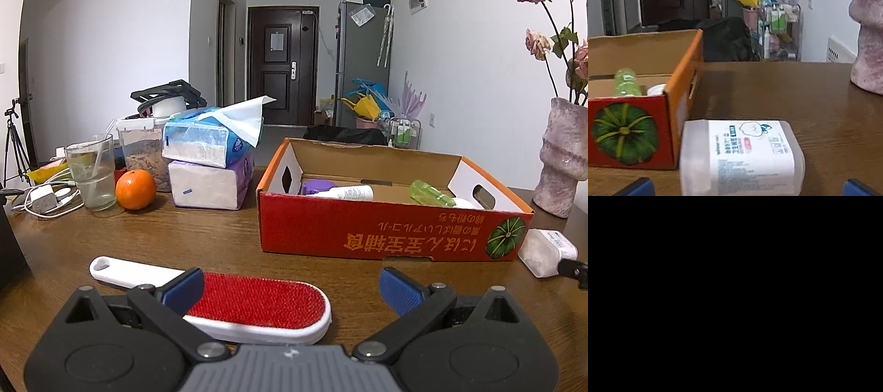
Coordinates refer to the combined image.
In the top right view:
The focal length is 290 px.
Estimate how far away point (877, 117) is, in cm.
32.1
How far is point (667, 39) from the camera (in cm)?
39.9
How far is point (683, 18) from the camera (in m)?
4.357
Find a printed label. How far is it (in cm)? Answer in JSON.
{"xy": [743, 163], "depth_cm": 18.3}
